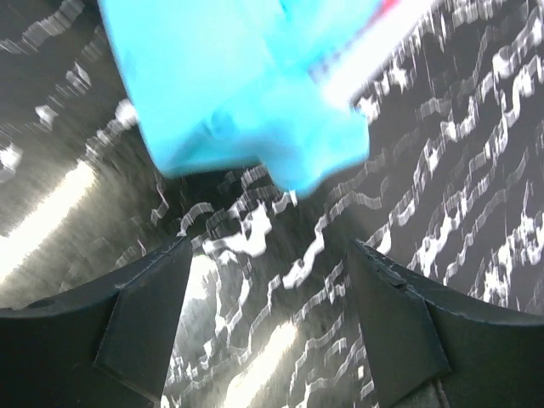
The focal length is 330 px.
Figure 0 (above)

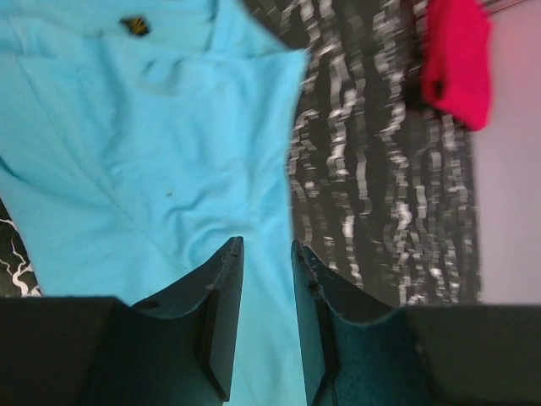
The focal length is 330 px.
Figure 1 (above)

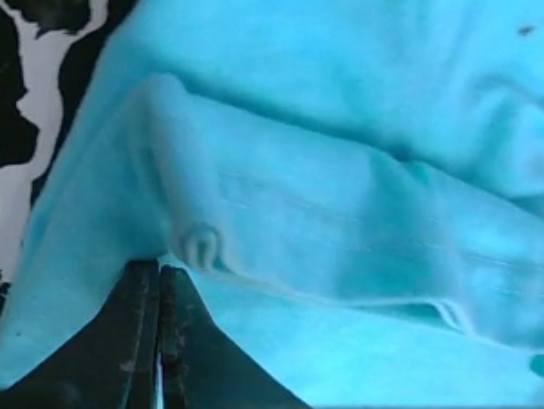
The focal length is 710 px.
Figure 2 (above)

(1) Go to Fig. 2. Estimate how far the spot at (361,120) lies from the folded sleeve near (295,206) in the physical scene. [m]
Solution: 0.029 m
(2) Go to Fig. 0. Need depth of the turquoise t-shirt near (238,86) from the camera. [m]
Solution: 0.143 m
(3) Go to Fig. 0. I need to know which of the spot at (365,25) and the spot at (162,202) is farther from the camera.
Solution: The spot at (162,202)
